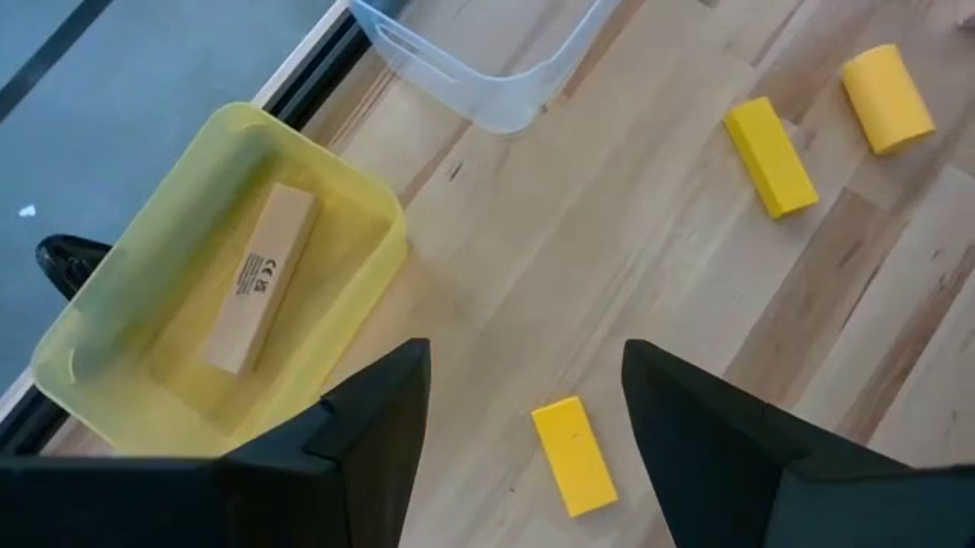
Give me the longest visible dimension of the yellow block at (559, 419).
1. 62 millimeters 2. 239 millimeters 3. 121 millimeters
1
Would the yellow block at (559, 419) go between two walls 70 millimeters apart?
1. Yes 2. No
1
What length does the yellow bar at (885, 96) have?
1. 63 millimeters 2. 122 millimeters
1
